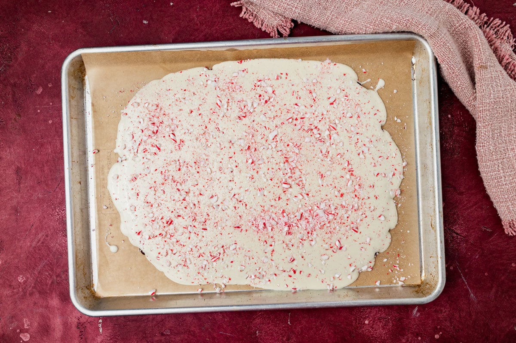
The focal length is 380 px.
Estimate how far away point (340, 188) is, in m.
0.466
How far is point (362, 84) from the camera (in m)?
0.475
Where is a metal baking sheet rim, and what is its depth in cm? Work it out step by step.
Pixel: (265, 296)
Edges: (66, 208), (440, 188)
Size in pixels = √((440 − 66)² + (208 − 188)²) = 375 px
True size ≈ 45.4 cm
Depth = focal length × true size ÷ size in pixels = 380 × 45.4 ÷ 375 = 46.0 cm
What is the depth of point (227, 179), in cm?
47.0
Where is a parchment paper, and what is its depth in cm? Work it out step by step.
Pixel: (157, 64)
Edges: (95, 165), (412, 136)
Size in pixels = √((412 − 95)² + (165 − 136)²) = 318 px
True size ≈ 39.6 cm
Depth = focal length × true size ÷ size in pixels = 380 × 39.6 ÷ 318 = 47.3 cm
